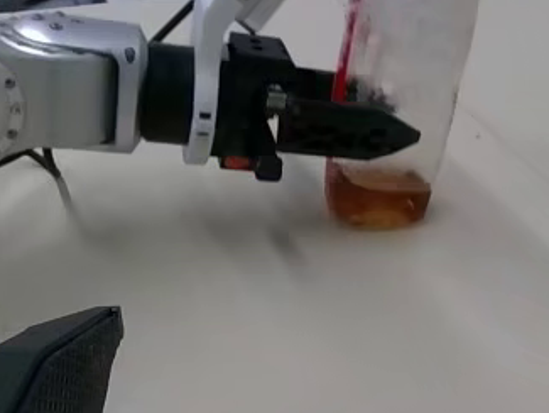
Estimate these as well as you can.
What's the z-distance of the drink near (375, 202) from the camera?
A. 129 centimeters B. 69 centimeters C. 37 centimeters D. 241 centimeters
C
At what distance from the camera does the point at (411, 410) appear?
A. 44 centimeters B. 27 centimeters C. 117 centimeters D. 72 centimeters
B
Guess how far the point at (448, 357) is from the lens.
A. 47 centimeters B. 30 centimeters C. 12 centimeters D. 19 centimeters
B
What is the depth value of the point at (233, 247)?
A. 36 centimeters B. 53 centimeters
A
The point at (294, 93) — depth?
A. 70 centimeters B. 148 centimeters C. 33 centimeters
C
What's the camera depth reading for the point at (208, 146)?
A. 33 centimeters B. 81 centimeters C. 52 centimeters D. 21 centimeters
A
